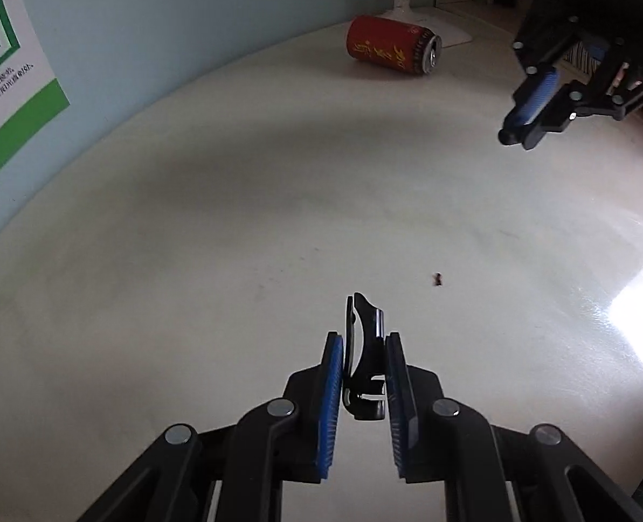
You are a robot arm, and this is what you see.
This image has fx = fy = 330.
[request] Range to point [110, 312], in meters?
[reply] Close to 0.275 meters.
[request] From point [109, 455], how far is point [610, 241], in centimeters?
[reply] ~51.9 centimeters
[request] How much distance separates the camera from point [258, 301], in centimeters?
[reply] 26.0 centimeters from the camera.
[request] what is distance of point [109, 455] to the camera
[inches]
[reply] I'd say 8.4 inches.
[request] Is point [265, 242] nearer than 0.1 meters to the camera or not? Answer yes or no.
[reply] No
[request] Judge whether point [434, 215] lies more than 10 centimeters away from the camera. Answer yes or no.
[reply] Yes
